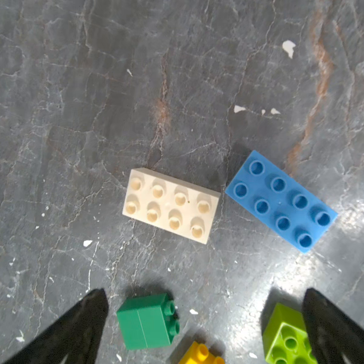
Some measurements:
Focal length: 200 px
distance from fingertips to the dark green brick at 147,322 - 3.6 in
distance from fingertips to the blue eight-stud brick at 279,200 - 2.6 in
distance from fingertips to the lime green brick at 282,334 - 3.1 in
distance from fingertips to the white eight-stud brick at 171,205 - 2.4 in
